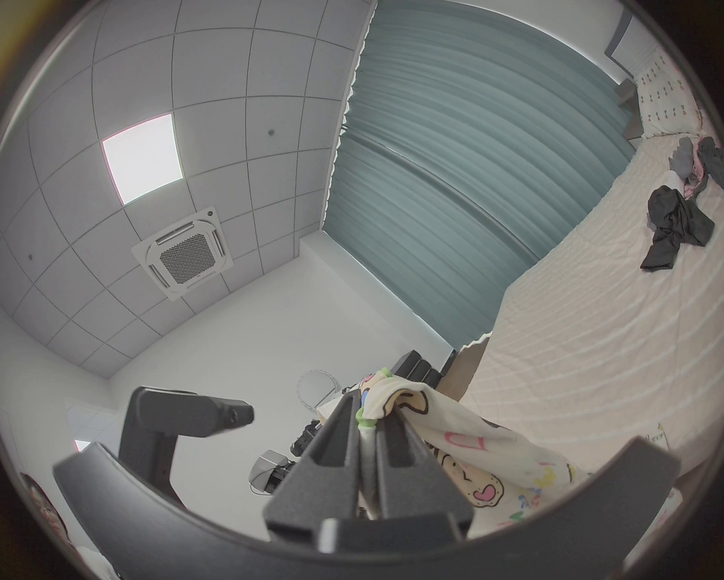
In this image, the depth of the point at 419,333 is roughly 8.7 ft.
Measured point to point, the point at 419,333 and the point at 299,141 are 9.3 ft apart.
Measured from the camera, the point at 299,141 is 5.9 ft away.
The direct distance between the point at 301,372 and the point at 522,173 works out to 10.1 ft.
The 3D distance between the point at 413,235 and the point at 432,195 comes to 1.7 ft.
